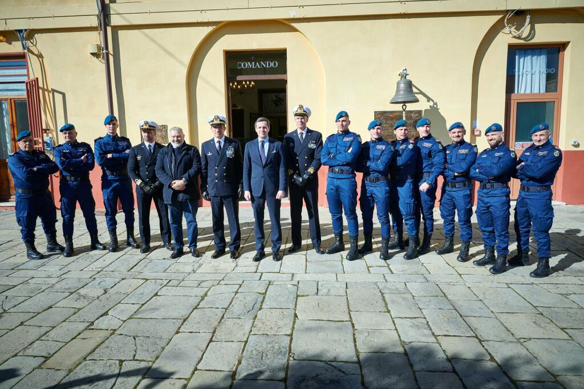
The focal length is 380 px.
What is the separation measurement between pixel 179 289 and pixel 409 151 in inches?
130

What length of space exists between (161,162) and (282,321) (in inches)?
122

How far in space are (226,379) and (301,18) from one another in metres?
7.55

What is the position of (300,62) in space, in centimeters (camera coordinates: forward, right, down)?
(834, 20, -293)

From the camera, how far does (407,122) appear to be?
8.10m

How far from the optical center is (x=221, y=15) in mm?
8141

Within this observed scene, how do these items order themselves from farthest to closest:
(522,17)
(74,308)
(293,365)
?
1. (522,17)
2. (74,308)
3. (293,365)

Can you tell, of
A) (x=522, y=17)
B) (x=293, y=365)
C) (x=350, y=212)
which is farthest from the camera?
(x=522, y=17)

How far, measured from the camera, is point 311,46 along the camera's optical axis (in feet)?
27.0

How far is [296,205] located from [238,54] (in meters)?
4.87

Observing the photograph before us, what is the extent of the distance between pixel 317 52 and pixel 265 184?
4.38m

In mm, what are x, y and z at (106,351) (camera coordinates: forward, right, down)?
(2859, -1413, 1193)

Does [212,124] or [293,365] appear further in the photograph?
[212,124]

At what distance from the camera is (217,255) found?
5227mm

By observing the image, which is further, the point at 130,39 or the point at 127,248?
the point at 130,39

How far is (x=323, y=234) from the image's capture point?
21.0ft

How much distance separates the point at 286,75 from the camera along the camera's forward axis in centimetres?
866

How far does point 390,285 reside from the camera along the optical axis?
13.4 feet

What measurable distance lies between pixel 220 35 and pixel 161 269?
19.1 ft

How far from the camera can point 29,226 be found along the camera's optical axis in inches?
207

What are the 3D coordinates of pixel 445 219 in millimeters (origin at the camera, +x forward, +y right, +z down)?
(5184, 2120, 346)

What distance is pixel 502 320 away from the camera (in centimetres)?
323

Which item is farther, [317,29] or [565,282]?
[317,29]
